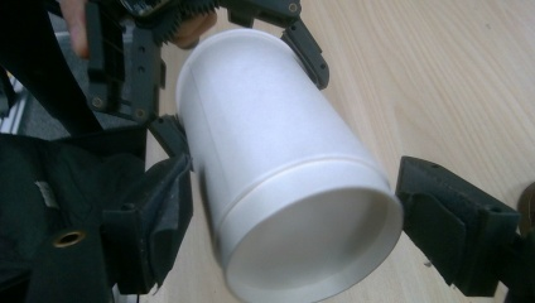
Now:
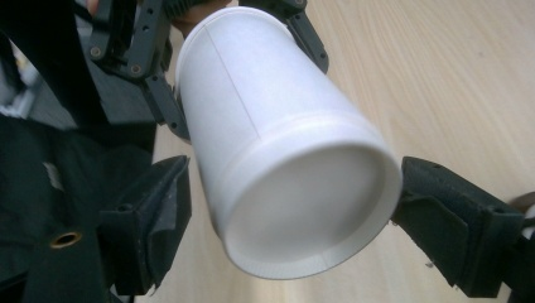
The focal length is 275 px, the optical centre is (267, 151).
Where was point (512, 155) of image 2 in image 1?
[528, 135]
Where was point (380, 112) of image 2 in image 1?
[382, 100]
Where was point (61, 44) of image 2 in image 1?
[40, 53]
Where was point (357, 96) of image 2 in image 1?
[357, 84]
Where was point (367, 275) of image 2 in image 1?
[380, 278]
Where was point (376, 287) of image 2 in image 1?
[390, 289]
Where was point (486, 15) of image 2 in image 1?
out of view
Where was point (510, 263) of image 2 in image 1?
on the gripper
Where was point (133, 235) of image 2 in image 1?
on the gripper
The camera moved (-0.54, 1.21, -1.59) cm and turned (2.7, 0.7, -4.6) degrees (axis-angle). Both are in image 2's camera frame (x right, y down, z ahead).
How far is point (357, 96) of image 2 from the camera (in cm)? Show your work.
Same point in image 1: (357, 84)
Lens distortion: small
With the camera's turn undone = (357, 84) rotated by (-2.7, -0.7, 4.6) degrees = (357, 105)
Parallax in y = 105 − 96 = 9 px, too small to triangulate
Depth ≈ 30.2 cm
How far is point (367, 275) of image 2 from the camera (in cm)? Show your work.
Same point in image 1: (380, 278)
Lens distortion: small
With the camera's turn undone = (380, 278) rotated by (-2.7, -0.7, 4.6) degrees = (368, 302)
Parallax in y = 302 − 275 = 27 px
Pixels from centre = 302 − 151 = 151 px
Depth = (focal length × move down − pixels from centre × move ahead) ÷ parallax = (275 × 1.21 − 151 × (-1.59)) ÷ 27 = (332.75 − (-240.09)) ÷ 27 = 572.84 ÷ 27 = 21.2 cm
